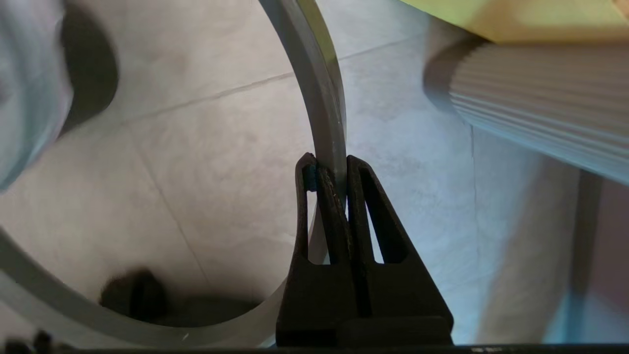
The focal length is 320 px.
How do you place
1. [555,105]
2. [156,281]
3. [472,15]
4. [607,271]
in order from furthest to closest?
[607,271]
[156,281]
[472,15]
[555,105]

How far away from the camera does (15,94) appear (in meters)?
0.256

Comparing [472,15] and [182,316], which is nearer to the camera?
[472,15]

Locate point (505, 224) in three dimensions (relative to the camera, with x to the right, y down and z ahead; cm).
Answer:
(45.5, 11.0, 74.4)

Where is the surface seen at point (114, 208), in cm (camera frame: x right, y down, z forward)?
(-36.7, 5.6, 57.0)

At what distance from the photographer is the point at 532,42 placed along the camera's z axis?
38.2 centimetres

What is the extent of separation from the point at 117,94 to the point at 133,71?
48mm

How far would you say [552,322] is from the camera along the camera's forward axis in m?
0.913

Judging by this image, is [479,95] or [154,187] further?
[154,187]

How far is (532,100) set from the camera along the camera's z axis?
0.341 m

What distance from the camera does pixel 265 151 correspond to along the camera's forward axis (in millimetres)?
577

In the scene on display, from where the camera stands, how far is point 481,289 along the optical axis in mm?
808

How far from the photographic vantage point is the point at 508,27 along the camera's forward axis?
386 mm

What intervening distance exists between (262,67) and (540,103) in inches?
15.52

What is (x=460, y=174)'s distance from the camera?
67.5 centimetres

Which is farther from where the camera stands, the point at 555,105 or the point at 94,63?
the point at 94,63

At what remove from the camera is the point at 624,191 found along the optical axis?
0.647 m

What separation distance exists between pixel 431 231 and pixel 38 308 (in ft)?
2.252

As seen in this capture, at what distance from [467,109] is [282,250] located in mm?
438

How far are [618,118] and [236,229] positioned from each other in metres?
0.574

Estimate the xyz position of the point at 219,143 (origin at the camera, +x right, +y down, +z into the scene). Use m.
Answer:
(-0.170, -0.062, 0.558)

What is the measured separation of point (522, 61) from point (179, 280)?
0.696 meters

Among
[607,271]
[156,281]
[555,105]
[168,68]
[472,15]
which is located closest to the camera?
[555,105]
